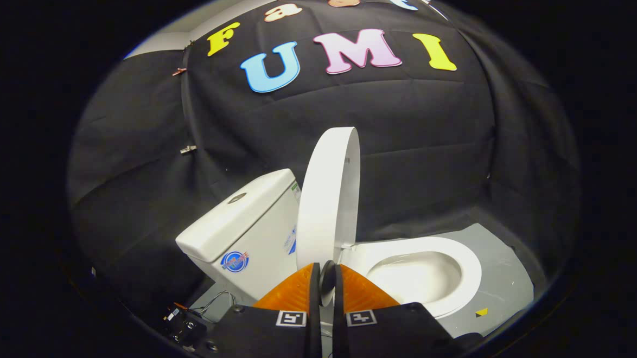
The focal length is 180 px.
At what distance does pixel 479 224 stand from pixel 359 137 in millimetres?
897

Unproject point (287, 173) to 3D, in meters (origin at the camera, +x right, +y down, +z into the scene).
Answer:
(-0.086, -0.019, 0.495)

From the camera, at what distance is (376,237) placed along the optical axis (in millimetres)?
965

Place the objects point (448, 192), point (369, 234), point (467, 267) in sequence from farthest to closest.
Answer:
point (369, 234), point (448, 192), point (467, 267)

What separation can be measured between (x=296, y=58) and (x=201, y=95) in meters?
0.706

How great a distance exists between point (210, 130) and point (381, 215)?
47.70 inches

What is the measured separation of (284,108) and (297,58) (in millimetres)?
326

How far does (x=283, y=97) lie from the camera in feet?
2.628

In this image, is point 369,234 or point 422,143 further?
point 369,234

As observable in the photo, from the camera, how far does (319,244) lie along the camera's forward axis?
0.131m

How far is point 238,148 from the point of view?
98.5 centimetres

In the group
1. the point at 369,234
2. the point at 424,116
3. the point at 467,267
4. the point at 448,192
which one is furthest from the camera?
the point at 369,234

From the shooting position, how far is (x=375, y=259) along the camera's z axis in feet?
1.319

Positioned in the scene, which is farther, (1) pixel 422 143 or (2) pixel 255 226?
(1) pixel 422 143

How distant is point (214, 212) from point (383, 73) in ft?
2.930

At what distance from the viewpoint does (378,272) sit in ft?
1.283

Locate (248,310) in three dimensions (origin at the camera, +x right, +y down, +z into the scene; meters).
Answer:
(-0.037, 0.075, 0.060)

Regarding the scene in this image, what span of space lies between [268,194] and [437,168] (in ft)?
2.678

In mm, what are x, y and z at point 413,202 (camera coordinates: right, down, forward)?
(508, 136, 855)

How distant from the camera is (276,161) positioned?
0.940 metres

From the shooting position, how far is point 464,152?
2.289 feet

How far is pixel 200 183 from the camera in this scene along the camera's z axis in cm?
105.4

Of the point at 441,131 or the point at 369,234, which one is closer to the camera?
the point at 441,131
